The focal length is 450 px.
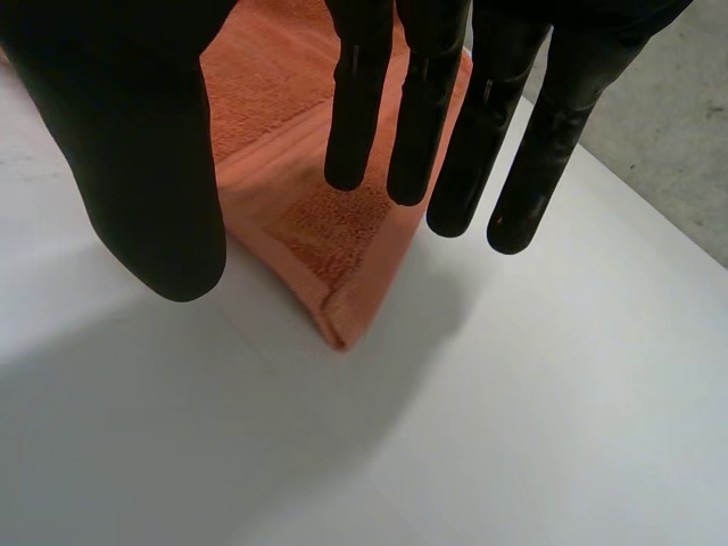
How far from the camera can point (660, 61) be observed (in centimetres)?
47.7

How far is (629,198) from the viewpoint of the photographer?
0.476 m

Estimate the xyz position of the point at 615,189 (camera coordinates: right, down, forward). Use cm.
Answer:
(27.4, -8.6, 47.6)

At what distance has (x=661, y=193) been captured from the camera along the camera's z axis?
1.694 ft

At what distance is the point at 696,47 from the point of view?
0.457 meters

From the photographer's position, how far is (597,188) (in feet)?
1.487

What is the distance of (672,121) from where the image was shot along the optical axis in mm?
488

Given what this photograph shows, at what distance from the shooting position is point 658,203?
1.709 feet

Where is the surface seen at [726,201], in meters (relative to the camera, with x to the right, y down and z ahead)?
(0.402, -0.074, 0.486)

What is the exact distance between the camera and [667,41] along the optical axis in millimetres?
468

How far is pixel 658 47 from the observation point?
47.4 cm

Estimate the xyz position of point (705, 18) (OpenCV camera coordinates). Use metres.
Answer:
(0.347, -0.252, 0.447)
